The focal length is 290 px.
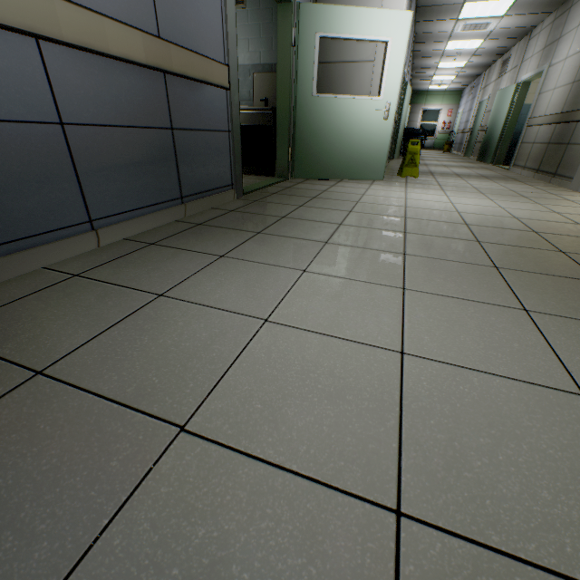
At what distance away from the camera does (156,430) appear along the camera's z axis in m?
0.70

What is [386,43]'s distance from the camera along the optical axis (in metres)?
3.84

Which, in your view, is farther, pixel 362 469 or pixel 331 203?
pixel 331 203

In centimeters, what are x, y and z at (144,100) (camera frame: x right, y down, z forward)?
(-94, -122, 187)

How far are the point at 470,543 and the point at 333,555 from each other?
25 centimetres

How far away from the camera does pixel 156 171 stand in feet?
6.77

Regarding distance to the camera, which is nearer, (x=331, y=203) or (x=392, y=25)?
(x=331, y=203)

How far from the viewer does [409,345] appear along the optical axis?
101cm

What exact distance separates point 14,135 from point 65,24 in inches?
22.4

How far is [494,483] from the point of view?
0.61 m

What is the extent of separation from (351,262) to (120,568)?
4.85ft

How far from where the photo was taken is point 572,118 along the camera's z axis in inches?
194

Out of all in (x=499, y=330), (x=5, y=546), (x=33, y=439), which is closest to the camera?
(x=5, y=546)

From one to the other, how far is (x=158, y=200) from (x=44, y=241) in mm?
822

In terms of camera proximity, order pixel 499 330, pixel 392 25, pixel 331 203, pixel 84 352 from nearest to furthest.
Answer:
pixel 84 352 < pixel 499 330 < pixel 331 203 < pixel 392 25

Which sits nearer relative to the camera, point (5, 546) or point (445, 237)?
point (5, 546)

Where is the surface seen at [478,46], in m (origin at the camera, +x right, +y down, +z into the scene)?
(6.05, -7.79, 9.29)

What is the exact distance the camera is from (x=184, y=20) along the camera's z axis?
2047mm

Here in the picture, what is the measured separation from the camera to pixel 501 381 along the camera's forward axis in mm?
874

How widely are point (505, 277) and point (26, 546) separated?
77.8 inches

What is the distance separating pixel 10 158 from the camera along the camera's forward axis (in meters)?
1.28

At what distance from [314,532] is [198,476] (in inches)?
10.0

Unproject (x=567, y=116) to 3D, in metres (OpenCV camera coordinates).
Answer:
(4.86, -3.03, 5.07)
